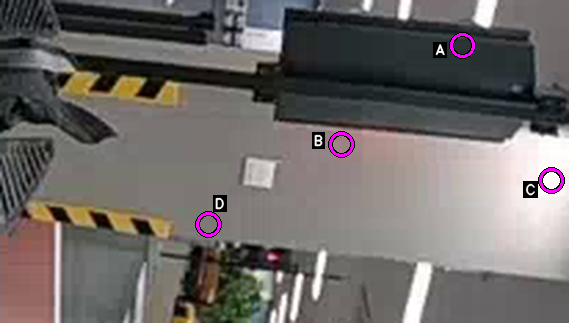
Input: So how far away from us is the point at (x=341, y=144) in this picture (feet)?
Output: 8 feet.
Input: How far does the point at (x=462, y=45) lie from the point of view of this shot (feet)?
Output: 5 feet.
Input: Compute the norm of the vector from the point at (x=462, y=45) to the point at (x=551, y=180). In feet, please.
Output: 4 feet.
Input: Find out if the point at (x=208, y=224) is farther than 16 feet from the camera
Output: No.
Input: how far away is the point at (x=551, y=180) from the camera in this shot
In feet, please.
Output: 8 feet.
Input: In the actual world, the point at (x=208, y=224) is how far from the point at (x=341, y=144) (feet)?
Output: 2 feet.
